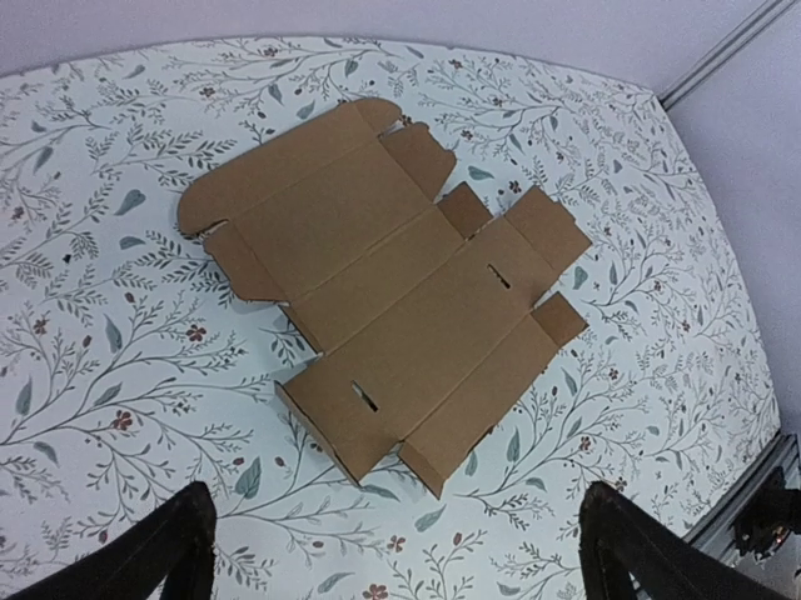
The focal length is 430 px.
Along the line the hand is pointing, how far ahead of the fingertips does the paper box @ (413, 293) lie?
Something like 0.277m.

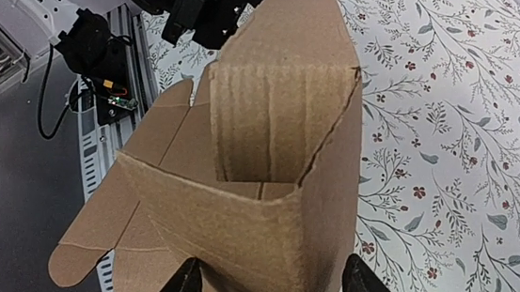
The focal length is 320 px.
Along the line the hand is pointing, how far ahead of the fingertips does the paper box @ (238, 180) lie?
Something like 0.024m.

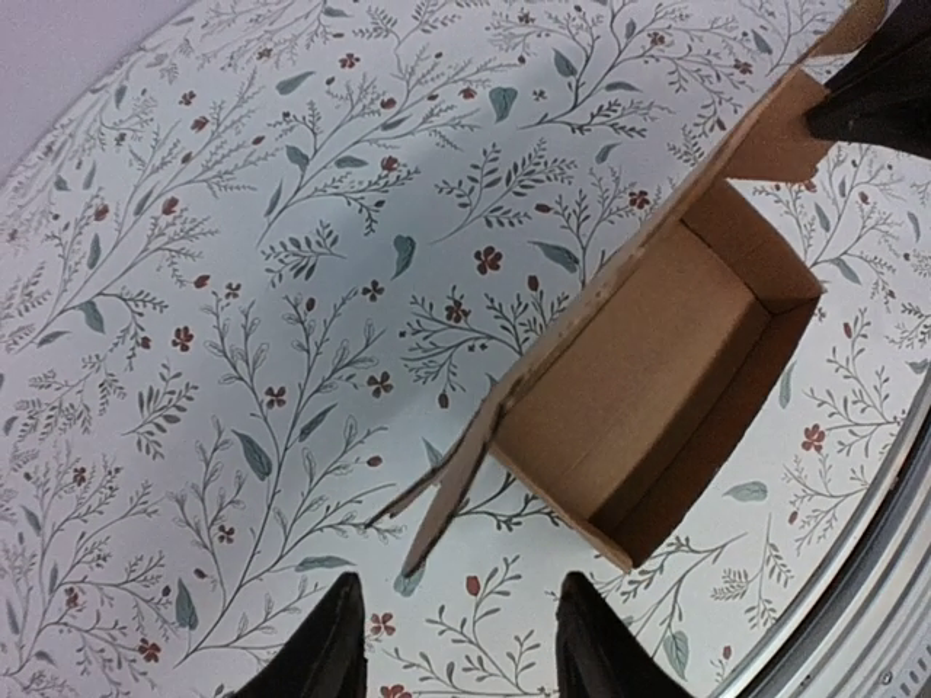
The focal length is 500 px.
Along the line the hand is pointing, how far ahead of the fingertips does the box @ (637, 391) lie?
Something like 0.159m.

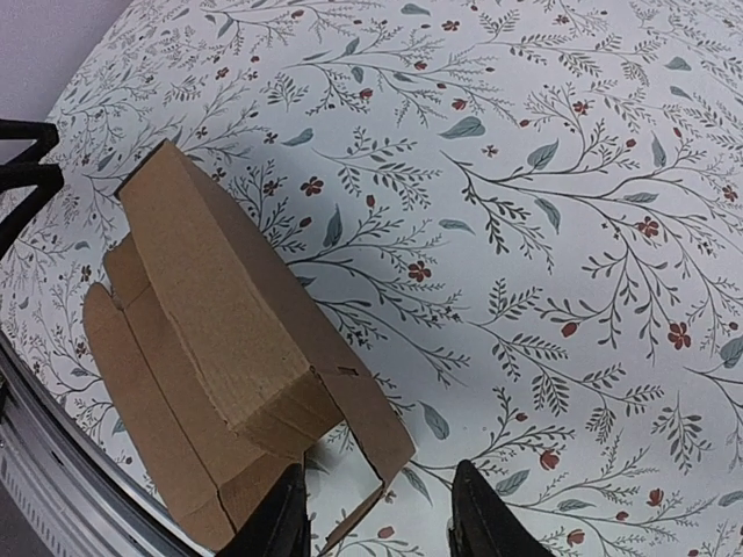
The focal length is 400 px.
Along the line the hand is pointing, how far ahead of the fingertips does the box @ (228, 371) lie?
Something like 0.066m.

